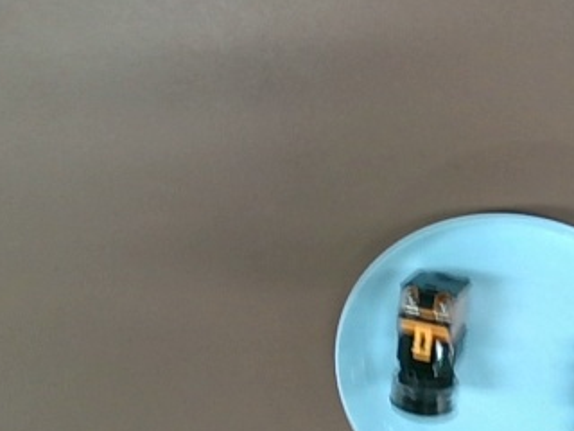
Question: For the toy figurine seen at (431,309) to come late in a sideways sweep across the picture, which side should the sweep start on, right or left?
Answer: Left.

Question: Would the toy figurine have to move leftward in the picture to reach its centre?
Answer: Yes.

